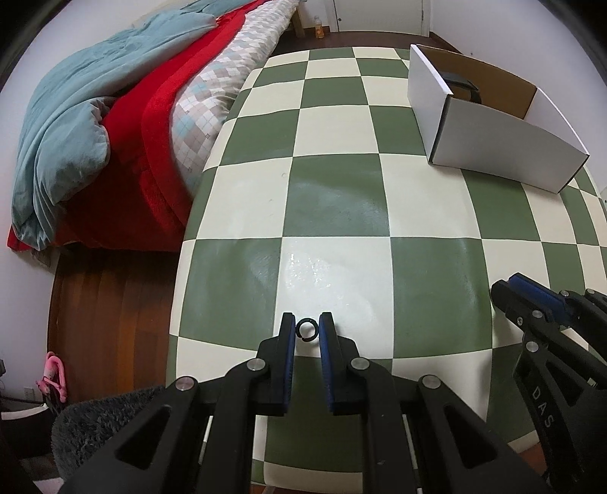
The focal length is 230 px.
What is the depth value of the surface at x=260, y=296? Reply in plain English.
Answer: Relative to the camera, the surface at x=260, y=296 sits at a depth of 15.0cm.
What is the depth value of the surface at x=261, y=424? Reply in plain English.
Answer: Relative to the camera, the surface at x=261, y=424 sits at a depth of 11.9cm.
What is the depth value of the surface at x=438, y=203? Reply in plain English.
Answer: Relative to the camera, the surface at x=438, y=203 sits at a depth of 15.1cm.
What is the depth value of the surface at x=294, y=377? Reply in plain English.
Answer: Relative to the camera, the surface at x=294, y=377 sits at a depth of 12.9cm.
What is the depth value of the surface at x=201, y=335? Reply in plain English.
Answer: Relative to the camera, the surface at x=201, y=335 sits at a depth of 14.7cm.
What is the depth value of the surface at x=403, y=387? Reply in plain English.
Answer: Relative to the camera, the surface at x=403, y=387 sits at a depth of 6.4cm.
